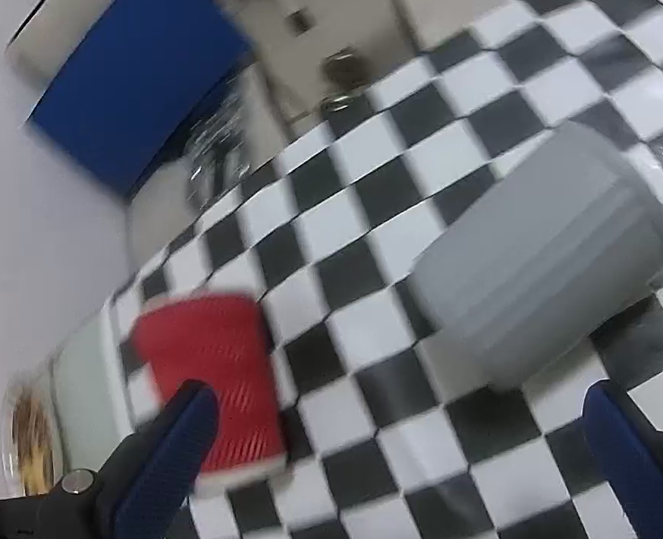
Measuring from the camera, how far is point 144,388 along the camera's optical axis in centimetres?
41.8

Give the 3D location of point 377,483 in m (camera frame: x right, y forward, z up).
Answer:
(0.027, 0.284, -0.142)

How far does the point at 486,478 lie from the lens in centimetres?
25.0

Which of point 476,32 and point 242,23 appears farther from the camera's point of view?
point 242,23

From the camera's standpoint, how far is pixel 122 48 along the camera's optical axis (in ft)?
2.697

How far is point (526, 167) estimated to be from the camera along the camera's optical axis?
0.659 feet

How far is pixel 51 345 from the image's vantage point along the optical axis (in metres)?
0.665

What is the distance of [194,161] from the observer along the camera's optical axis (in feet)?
3.042

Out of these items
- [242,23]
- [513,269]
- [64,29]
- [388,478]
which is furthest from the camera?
[242,23]

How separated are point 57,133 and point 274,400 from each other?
2.898 feet

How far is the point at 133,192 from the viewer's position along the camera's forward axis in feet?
3.376

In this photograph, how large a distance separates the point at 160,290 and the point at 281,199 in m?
0.157

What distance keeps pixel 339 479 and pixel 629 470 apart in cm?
24.4

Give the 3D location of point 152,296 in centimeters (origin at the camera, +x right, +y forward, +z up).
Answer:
(-17.8, 43.8, -2.8)

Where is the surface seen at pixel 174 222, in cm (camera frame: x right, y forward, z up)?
(-32.2, 90.8, 9.1)

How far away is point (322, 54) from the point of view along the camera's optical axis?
142.2 cm

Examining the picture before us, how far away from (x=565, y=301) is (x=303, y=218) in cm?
21.9

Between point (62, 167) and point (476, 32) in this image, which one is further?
point (62, 167)

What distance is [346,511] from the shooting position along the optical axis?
29.0cm

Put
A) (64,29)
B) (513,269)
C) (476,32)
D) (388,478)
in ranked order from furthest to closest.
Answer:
(64,29) > (476,32) > (388,478) > (513,269)

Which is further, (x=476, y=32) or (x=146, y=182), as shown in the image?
(x=146, y=182)

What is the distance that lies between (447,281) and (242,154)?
0.718 metres

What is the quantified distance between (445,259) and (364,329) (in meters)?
0.113
